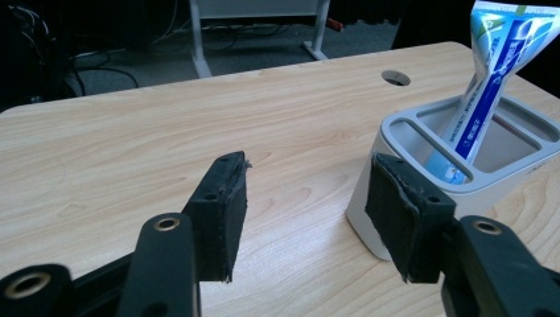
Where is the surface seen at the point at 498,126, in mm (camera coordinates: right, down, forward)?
(180, -27, 235)

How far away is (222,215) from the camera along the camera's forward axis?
0.241ft

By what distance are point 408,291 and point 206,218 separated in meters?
0.232

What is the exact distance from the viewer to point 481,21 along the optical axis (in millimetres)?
210

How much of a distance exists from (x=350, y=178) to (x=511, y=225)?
0.562 feet

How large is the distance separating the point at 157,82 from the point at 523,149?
1.527 meters

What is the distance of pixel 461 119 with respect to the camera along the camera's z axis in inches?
8.49

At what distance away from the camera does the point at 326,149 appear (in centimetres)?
34.6

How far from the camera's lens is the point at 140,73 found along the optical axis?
1495mm

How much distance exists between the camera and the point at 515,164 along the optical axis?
7.60 inches

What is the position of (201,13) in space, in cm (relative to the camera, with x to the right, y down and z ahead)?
(-40.7, -74.9, 147.1)

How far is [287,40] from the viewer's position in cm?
193.1

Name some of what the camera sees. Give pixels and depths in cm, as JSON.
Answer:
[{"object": "holder", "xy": [456, 164], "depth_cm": 19.1}, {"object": "tube", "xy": [493, 73], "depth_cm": 19.9}]

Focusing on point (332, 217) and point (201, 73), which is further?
point (201, 73)

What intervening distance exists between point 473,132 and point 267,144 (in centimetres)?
20.6

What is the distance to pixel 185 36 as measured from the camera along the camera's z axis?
71.31 inches

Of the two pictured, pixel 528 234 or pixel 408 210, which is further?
pixel 528 234

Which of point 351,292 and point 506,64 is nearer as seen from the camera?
point 506,64
